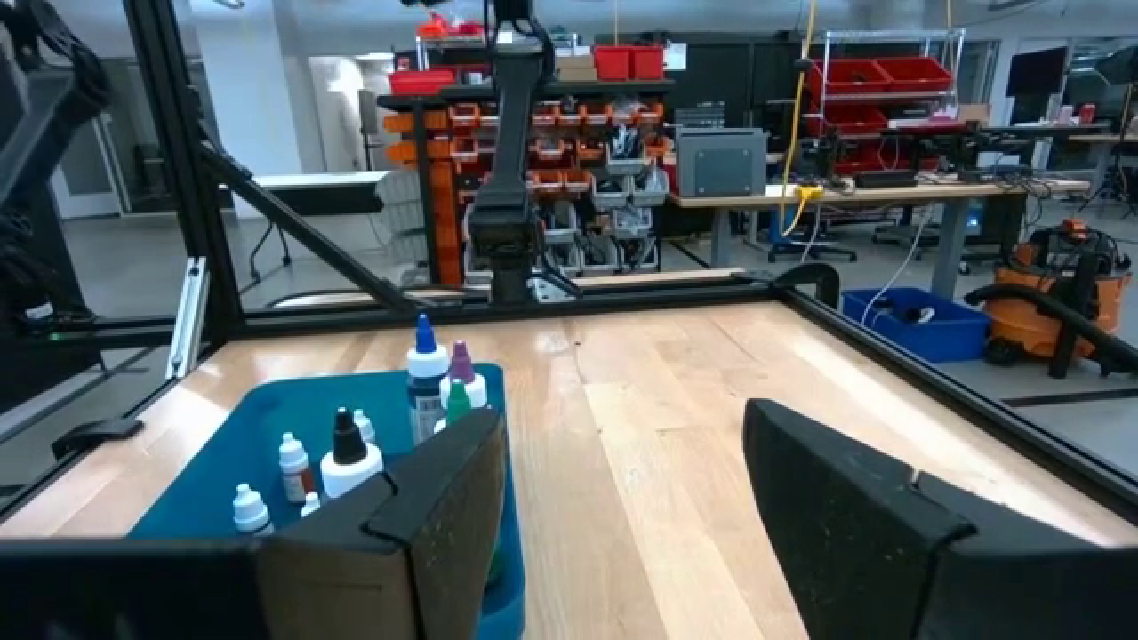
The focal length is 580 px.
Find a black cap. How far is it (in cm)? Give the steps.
Pixel: (349, 452)
Edge pixels: (349, 415), (349, 463)
Size in the image = 463 − 415 = 48 px
Physical size ≈ 2.2 cm
Depth = focal length × physical size / size in the image = 580 × 2.2 / 48 = 26.6 cm
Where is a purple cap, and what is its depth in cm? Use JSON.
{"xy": [459, 361], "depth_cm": 33.9}
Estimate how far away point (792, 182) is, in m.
2.401
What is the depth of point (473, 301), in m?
0.800
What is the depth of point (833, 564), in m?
0.076
